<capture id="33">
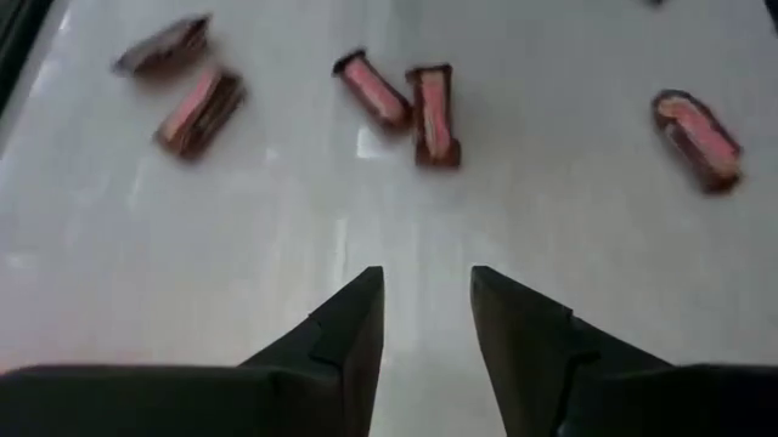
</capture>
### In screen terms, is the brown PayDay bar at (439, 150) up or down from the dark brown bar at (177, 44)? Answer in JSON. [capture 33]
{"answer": "down"}

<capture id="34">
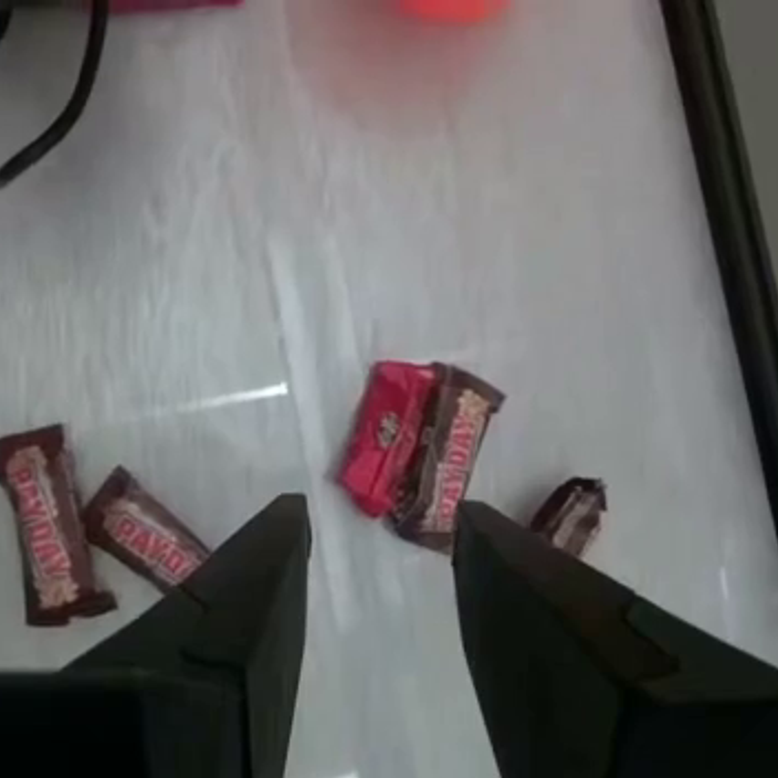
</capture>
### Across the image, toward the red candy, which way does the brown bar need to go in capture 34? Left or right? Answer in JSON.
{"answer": "right"}

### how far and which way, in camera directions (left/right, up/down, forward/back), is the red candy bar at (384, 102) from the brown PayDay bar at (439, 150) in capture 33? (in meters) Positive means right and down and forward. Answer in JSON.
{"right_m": -0.044, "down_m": -0.044, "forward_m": 0.017}

